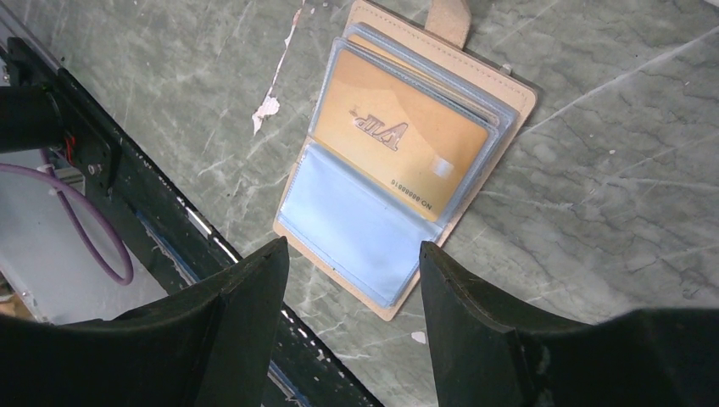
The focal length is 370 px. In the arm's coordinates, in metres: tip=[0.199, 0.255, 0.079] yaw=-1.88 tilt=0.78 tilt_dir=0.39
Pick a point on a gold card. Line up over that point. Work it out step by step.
Gold card: pixel (398, 140)
Going straight down, the gripper lands at: (410, 211)
Error right in the image ≈ -0.006 m
Error up in the image ≈ 0.037 m
Image right, in the arm's axes = (cos(yaw), sin(yaw)) = (cos(-1.88), sin(-1.88)) = (-0.304, -0.953)
Image up, in the arm's axes = (-sin(yaw), cos(yaw)) = (0.953, -0.304)
Move = error right * image right + error up * image up = -0.006 * (-0.304, -0.953) + 0.037 * (0.953, -0.304) = (0.037, -0.006) m
Target = tip + move = (0.199, 0.255) + (0.037, -0.006) = (0.236, 0.249) m
Length of the move = sqrt(0.037^2 + (-0.006)^2) = 0.037 m
Lined up to begin with (within 0.02 m)? 0.037 >= 0.02, so no
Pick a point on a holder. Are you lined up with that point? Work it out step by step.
Holder: pixel (499, 127)
Going straight down, the gripper lands at: (410, 211)
Error right in the image ≈ 0.040 m
Error up in the image ≈ 0.045 m
Image right, in the arm's axes = (cos(yaw), sin(yaw)) = (cos(-1.88), sin(-1.88)) = (-0.304, -0.953)
Image up, in the arm's axes = (-sin(yaw), cos(yaw)) = (0.953, -0.304)
Move = error right * image right + error up * image up = 0.040 * (-0.304, -0.953) + 0.045 * (0.953, -0.304) = (0.031, -0.052) m
Target = tip + move = (0.199, 0.255) + (0.031, -0.052) = (0.230, 0.203) m
Length of the move = sqrt(0.031^2 + (-0.052)^2) = 0.061 m
Lined up (within 0.02 m)? 0.061 >= 0.02, so no
